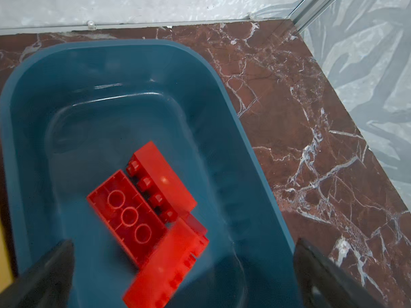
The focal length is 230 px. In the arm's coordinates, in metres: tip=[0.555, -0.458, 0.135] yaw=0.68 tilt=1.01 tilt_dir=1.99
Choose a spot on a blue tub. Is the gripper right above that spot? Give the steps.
Blue tub: at (29, 132)
Spot straight below the gripper: (139, 255)
Error right in the image ≈ -0.086 m
Error up in the image ≈ 0.073 m
Image right, in the arm's axes = (cos(yaw), sin(yaw)) = (cos(0.68), sin(0.68)) = (0.778, 0.629)
Image up, in the arm's axes = (-sin(yaw), cos(yaw)) = (-0.629, 0.778)
Move = error right × image right + error up × image up = -0.086 × (0.778, 0.629) + 0.073 × (-0.629, 0.778) = (-0.113, 0.003) m
Target = tip + move = (0.555, -0.458) + (-0.113, 0.003) = (0.442, -0.455) m
Length of the move = √((-0.113)² + 0.003²) = 0.113 m
Lined up (within 0.02 m)? 0.113 ≥ 0.02, so no
